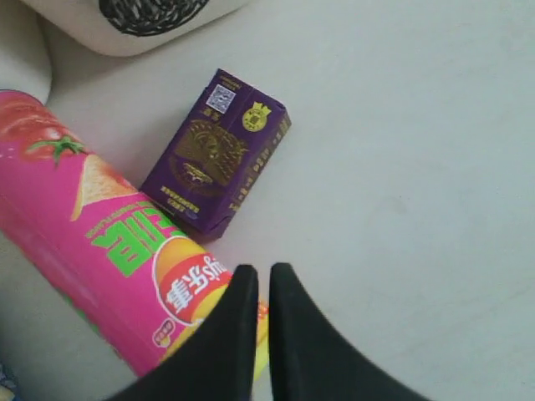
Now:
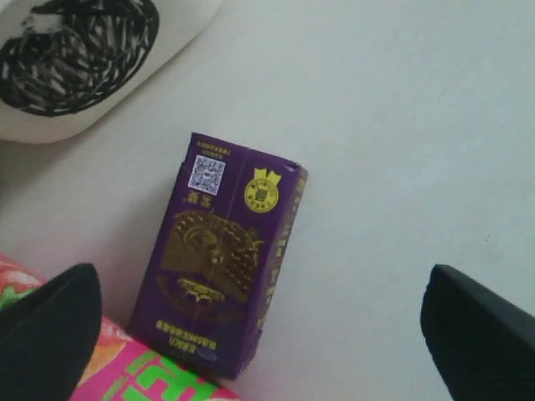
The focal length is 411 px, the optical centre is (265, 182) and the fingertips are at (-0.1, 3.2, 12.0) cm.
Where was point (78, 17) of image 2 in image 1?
out of view
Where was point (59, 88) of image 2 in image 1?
[136, 12]
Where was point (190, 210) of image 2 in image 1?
[203, 120]
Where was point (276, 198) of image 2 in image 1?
[264, 124]
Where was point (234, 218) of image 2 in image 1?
[232, 131]
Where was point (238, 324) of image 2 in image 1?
[216, 199]
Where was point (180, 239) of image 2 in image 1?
[191, 137]
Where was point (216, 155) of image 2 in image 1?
[230, 87]
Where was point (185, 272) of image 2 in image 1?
[190, 159]
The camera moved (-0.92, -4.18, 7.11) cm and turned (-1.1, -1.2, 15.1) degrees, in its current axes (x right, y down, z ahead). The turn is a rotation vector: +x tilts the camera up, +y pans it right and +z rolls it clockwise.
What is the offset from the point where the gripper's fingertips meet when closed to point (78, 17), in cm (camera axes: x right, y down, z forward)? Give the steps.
Same point in image 1: out of view, so can't triangulate
Depth ~ 14.9 cm
Right of the camera = (x - centre x) * depth / focal length = (78 - 265) * 14.9 / 411 = -6.8 cm
Down from the camera = (y - centre y) * depth / focal length = (17 - 182) * 14.9 / 411 = -6.0 cm
Offset = (right, down, depth) - fingertips = (-6.8, -6.0, 14.9) - (-0.1, 3.2, 12.0) = (-6.7, -9.2, 2.9) cm
Between the fingers? no
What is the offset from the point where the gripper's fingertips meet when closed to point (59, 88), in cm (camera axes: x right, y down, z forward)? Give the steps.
Same point in image 1: (136, 12)
Lens distortion: small
Corrected for the turn = (136, 12) rotated by (1.1, 1.2, -15.1) degrees = (104, 43)
Disparity in x = 104 - 59 = 45 px
Pixels from centre = 104 - 265 = -161 px
Depth = (focal length * move right - pixels from centre * move ahead) / disparity = (411 * (-0.92) - (-161) * 7.11) / 45 = (-378.12 - (-1144.71)) / 45 = 766.59 / 45 = 17.0 cm
Right of the camera = (x - centre x) * depth / focal length = (59 - 265) * 17.0 / 411 = -8.5 cm
Down from the camera = (y - centre y) * depth / focal length = (88 - 182) * 17.0 / 411 = -3.9 cm
Offset = (right, down, depth) - fingertips = (-8.5, -3.9, 17.0) - (-0.1, 3.2, 12.0) = (-8.4, -7.1, 5.0) cm
Between the fingers? no
